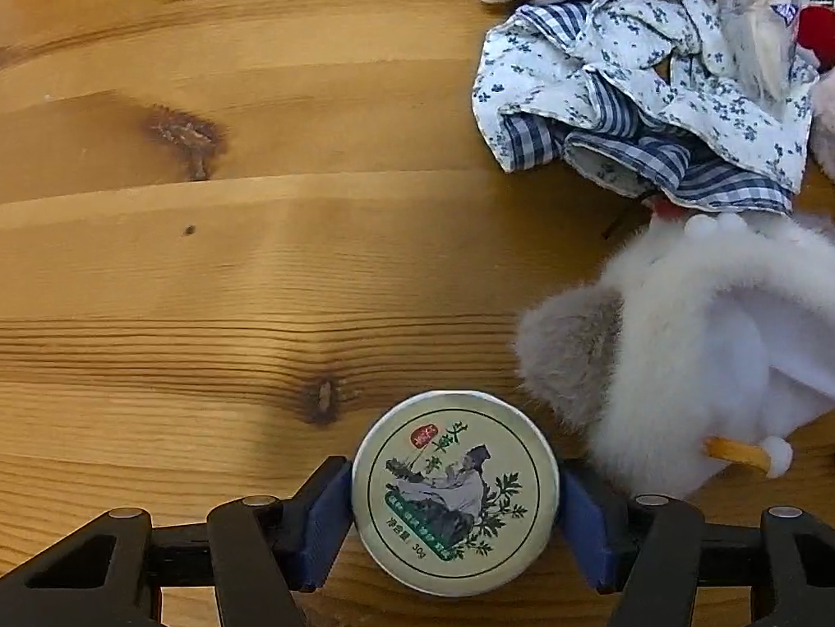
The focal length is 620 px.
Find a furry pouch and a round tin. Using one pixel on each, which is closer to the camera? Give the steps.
Furry pouch: pixel (726, 331), depth ≈ 15.5 cm
Round tin: pixel (456, 479), depth ≈ 12.9 cm
Depths: 12.9 < 15.5
Closer: round tin
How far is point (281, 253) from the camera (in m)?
0.205
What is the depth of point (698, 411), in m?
0.155
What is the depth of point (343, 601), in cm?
17.4
